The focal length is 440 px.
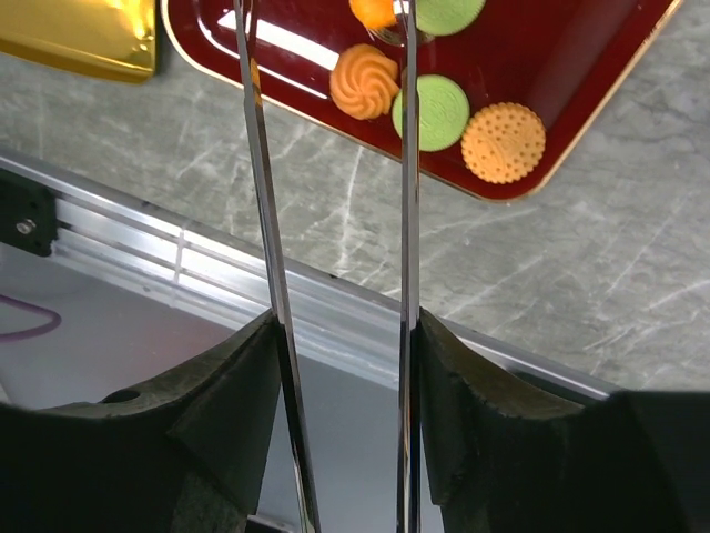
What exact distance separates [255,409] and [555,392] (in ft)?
1.147

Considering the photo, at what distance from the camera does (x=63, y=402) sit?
1.701 ft

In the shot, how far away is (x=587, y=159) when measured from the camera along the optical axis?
10.61 inches

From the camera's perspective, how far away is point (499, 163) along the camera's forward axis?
26.4 cm

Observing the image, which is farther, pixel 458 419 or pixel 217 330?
pixel 217 330

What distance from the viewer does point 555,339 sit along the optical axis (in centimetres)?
35.6

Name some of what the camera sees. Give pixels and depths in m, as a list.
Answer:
- red tray (555, 67): 0.240 m
- orange swirl cookie (364, 81): 0.249 m

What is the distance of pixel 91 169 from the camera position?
1.075 ft

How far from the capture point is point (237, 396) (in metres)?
0.095

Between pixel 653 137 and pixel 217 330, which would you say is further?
pixel 217 330

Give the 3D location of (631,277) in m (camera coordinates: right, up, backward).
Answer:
(0.194, -0.009, -0.313)

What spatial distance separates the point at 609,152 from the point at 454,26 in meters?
0.123

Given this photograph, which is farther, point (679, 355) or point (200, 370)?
point (679, 355)

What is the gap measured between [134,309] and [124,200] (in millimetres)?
118

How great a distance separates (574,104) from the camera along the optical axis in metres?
0.246

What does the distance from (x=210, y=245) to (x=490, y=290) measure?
22.5cm

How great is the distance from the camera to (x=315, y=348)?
400 mm

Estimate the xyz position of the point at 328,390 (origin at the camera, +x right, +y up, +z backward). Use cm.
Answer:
(-3.4, -12.5, -43.2)
